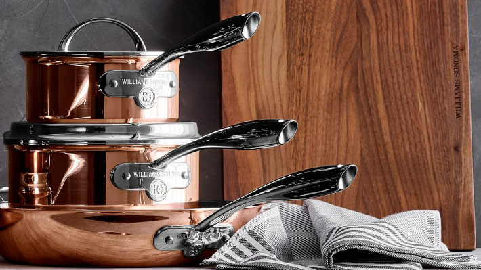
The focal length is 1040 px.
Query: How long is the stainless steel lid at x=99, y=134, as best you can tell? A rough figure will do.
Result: 0.20 metres.
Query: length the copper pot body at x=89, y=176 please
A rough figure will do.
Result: 0.19 metres.
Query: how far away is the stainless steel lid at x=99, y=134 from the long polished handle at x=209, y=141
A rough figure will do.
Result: 0.11 metres.
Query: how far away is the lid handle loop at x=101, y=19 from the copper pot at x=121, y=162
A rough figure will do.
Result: 0.17 metres.
